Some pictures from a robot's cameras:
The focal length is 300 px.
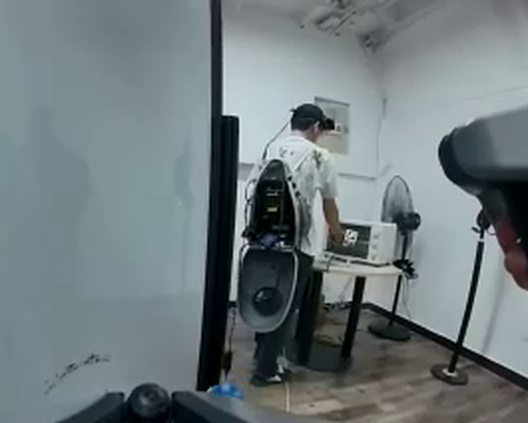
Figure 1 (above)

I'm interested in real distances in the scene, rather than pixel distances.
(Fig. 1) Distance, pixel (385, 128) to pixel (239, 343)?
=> Straight line: 3.06 meters.
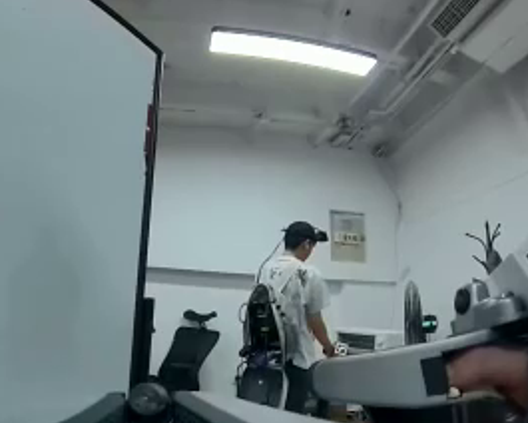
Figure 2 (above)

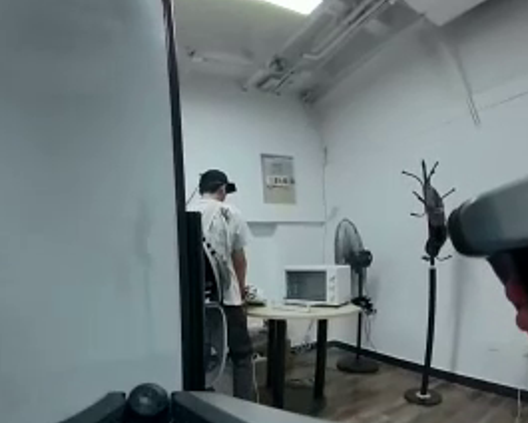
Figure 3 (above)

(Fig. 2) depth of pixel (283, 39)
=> 2.14 meters from the camera.
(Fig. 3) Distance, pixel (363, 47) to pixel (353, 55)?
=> It's about 0.15 meters.
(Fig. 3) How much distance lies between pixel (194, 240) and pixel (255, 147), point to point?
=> 3.48 meters or so.
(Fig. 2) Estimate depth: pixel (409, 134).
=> 3.93 meters from the camera.
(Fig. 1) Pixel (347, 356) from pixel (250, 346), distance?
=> Around 0.80 meters.
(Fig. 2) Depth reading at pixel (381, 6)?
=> Roughly 2.64 meters from the viewpoint.
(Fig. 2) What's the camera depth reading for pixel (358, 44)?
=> The depth is 2.93 meters.
